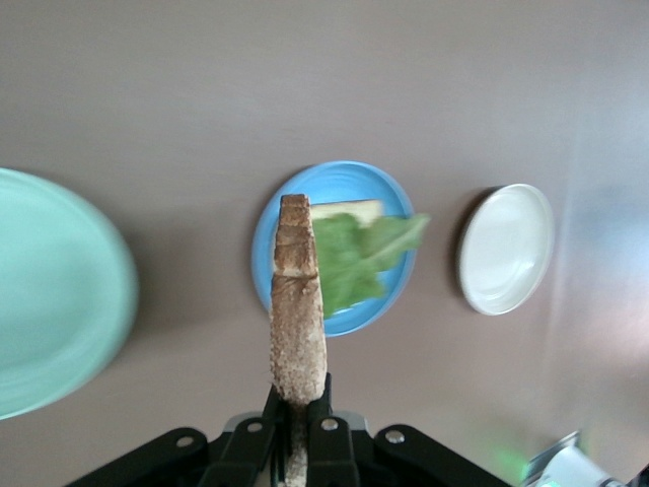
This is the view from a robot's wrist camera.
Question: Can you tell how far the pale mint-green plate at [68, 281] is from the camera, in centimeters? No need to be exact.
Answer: 33 centimeters.

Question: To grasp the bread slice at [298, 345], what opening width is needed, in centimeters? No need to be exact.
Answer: 2 centimeters.

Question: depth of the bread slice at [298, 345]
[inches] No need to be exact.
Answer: 5 inches.

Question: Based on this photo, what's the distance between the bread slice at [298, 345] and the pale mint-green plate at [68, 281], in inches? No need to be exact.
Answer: 12 inches.

